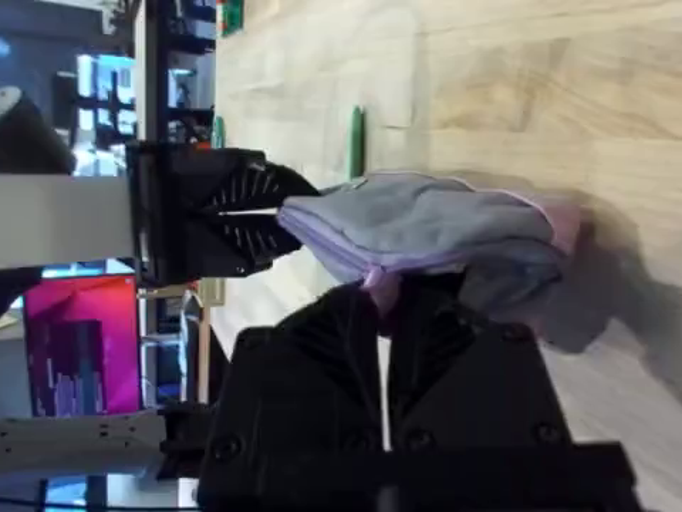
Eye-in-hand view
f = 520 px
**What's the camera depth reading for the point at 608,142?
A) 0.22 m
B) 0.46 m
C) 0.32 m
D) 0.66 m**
A

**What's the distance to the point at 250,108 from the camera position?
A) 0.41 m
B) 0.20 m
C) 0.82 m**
C

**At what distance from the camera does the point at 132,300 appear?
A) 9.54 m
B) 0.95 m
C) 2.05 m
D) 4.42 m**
C

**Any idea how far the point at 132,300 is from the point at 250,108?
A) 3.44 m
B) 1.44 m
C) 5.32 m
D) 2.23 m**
B

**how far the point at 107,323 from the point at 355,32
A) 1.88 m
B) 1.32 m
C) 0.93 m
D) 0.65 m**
A

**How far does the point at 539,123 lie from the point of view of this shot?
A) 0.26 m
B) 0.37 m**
A

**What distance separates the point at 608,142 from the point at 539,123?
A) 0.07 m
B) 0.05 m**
B

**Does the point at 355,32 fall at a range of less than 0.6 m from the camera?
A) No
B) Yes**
B

